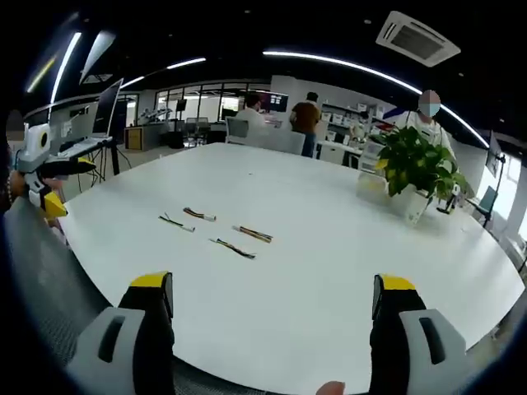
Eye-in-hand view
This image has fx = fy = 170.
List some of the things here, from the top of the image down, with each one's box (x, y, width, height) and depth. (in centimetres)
black computer monitor: [254, 91, 34, 21]; 292.7 cm
black computer monitor: [175, 99, 12, 13]; 378.4 cm
office chair: [226, 117, 23, 28]; 227.5 cm
office chair: [185, 118, 24, 28]; 471.5 cm
office chair: [245, 127, 60, 28]; 121.7 cm
short wire bundle: [233, 225, 40, 18]; 32.6 cm

